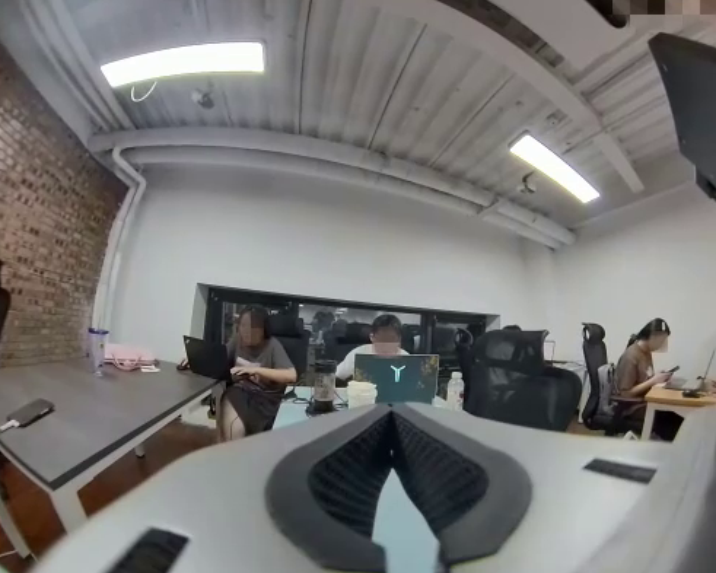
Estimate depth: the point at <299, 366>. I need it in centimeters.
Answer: Looks like 182.0cm.
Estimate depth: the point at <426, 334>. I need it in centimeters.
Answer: Looks like 246.0cm.
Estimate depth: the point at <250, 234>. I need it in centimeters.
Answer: Looks like 203.2cm.
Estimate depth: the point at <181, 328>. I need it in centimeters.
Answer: Looks like 173.2cm.
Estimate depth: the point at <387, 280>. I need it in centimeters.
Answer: Looks like 226.8cm.
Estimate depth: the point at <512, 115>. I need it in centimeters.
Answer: Looks like 133.7cm.
